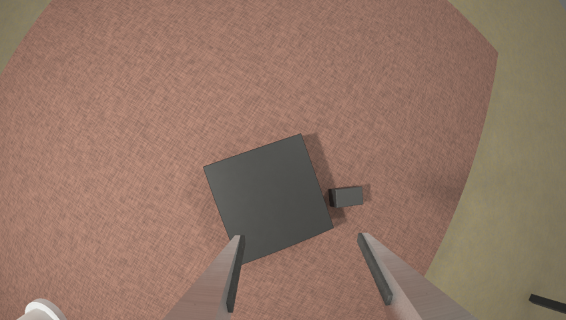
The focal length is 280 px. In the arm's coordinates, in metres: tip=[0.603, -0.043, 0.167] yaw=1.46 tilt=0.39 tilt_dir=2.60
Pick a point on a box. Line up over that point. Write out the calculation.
Box: pixel (269, 197)
Where the gripper would land: (257, 202)
Gap right in the picture ≈ 0.014 m
Gap up in the picture ≈ 0.006 m
Picture right, in the arm's axes = (cos(yaw), sin(yaw)) = (cos(1.46), sin(1.46)) = (0.111, 0.994)
Picture up, in the arm's axes = (-sin(yaw), cos(yaw)) = (-0.994, 0.111)
Move = gap right * picture right + gap up * picture up = 0.014 * (0.111, 0.994) + 0.006 * (-0.994, 0.111) = (-0.004, 0.015) m
New position = tip + move = (0.603, -0.043) + (-0.004, 0.015) = (0.599, -0.028) m
Length of the move = sqrt((-0.004)^2 + 0.015^2) = 0.016 m
Already lined up (within 0.02 m)? 0.016 < 0.02, so yes
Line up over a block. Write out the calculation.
Block: pixel (346, 197)
Where the gripper would land: (257, 202)
Gap right in the picture ≈ 0.115 m
Gap up in the picture ≈ 0.003 m
Picture right, in the arm's axes = (cos(yaw), sin(yaw)) = (cos(1.46), sin(1.46)) = (0.111, 0.994)
Picture up, in the arm's axes = (-sin(yaw), cos(yaw)) = (-0.994, 0.111)
Move = gap right * picture right + gap up * picture up = 0.115 * (0.111, 0.994) + 0.003 * (-0.994, 0.111) = (0.010, 0.115) m
New position = tip + move = (0.603, -0.043) + (0.010, 0.115) = (0.613, 0.072) m
Length of the move = sqrt(0.010^2 + 0.115^2) = 0.115 m
Already lined up (within 0.02 m)? 0.115 >= 0.02, so no
